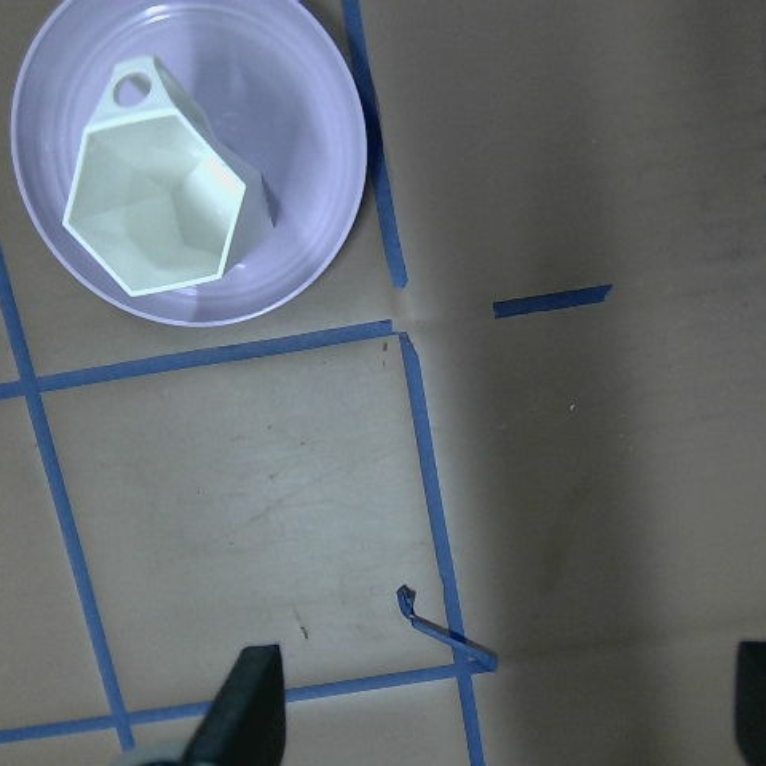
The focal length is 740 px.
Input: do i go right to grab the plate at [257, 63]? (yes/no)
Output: no
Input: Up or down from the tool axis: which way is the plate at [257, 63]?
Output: up
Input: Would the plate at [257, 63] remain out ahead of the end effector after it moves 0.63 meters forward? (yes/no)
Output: no
